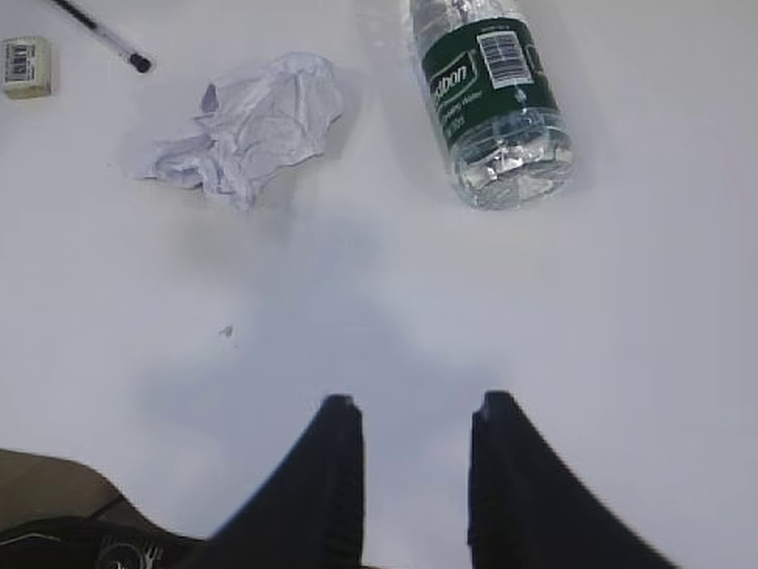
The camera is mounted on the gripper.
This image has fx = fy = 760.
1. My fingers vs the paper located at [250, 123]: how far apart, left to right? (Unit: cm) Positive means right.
-7.6
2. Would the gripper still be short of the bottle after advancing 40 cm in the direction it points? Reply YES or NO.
NO
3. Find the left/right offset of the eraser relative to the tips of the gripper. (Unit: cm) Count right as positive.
-20.7
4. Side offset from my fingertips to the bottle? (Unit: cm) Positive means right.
4.2
